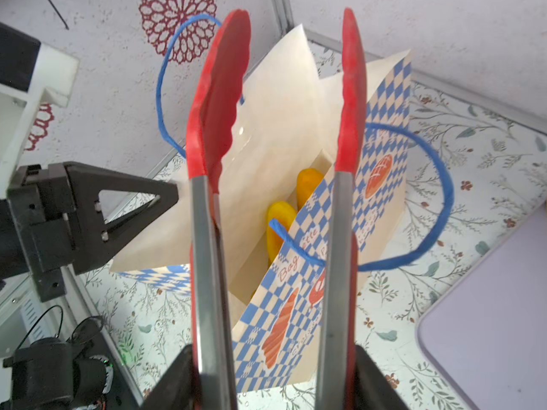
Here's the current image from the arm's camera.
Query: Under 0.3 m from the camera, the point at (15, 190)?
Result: Yes
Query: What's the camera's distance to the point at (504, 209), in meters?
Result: 0.415 m
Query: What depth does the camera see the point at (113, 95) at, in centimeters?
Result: 55.7 cm
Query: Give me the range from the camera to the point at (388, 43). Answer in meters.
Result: 0.586 m
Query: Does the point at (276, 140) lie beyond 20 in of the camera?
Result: No
